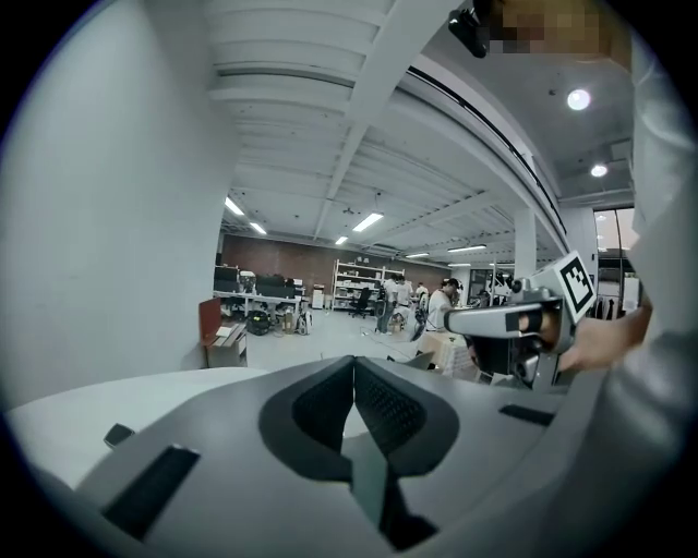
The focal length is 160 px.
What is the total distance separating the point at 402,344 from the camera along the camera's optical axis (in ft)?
11.071

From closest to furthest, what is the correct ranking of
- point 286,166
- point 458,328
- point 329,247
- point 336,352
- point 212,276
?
point 458,328, point 212,276, point 286,166, point 336,352, point 329,247

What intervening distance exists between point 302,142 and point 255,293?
3206mm

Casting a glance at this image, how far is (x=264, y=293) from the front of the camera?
346.9 cm

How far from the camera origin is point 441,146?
51.13 inches

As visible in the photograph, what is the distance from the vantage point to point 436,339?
1845 millimetres

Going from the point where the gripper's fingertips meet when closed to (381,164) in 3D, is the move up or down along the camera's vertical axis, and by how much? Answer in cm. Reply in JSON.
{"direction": "up", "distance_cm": 145.8}

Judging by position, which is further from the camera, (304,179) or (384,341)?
(384,341)

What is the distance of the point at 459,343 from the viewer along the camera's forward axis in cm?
165.6

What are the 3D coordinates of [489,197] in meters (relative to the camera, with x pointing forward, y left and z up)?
(1.817, -1.985, 1.143)

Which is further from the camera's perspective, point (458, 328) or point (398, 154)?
point (398, 154)

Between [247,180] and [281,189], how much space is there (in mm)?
655

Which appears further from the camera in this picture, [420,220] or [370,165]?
[420,220]

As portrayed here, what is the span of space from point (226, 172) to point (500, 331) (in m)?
2.233

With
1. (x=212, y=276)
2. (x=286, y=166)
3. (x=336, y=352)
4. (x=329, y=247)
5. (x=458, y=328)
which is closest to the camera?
(x=458, y=328)

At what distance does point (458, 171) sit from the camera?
1.600m

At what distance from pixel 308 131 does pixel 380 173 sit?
1.061 m

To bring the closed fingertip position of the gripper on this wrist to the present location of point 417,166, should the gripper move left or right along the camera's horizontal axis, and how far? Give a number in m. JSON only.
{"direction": "right", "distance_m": 0.796}

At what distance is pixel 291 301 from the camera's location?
358.2cm

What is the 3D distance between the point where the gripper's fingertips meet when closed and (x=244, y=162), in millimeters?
2938

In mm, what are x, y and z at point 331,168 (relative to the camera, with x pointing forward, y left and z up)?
(2039, 281, 1517)

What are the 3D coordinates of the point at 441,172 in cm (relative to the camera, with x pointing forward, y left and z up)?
(171.3, -113.1, 131.4)

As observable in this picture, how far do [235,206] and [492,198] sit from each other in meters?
4.225

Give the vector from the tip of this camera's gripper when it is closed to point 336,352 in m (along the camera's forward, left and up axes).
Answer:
(2.782, 0.282, -1.359)

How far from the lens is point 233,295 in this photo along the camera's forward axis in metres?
3.278

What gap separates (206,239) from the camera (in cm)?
127.3

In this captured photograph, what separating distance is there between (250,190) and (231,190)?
0.516m
